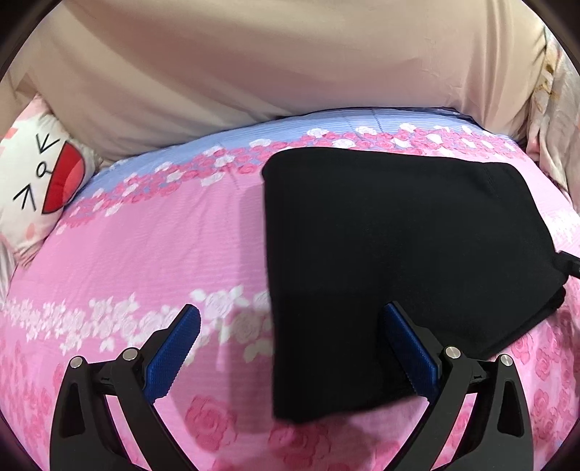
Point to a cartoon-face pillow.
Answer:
(40, 181)

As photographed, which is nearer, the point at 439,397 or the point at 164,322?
the point at 439,397

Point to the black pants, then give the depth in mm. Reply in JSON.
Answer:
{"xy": [399, 261], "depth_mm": 132}

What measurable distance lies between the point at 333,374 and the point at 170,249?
0.189m

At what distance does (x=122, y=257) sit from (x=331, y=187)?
239 millimetres

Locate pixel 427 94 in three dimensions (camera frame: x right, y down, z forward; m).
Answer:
(0.293, -0.319, 0.337)

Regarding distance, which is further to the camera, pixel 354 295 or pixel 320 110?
pixel 320 110

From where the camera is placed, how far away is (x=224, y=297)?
0.164 metres

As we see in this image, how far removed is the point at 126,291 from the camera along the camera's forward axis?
0.173m

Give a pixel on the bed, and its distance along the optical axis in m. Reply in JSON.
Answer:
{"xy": [152, 254], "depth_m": 0.204}

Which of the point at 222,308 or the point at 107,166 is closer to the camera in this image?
the point at 222,308

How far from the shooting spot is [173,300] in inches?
6.46

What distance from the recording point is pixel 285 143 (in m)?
0.348

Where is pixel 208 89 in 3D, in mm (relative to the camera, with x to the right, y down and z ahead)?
(-151, -278, 318)

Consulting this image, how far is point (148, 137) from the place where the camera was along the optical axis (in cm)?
38.3

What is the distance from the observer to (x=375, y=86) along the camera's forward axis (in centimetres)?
32.4

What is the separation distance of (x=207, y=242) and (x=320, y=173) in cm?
12.3

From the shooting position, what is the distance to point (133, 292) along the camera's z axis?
172 mm

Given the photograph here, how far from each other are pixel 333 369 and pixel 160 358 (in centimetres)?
8.3

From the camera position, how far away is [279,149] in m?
0.332
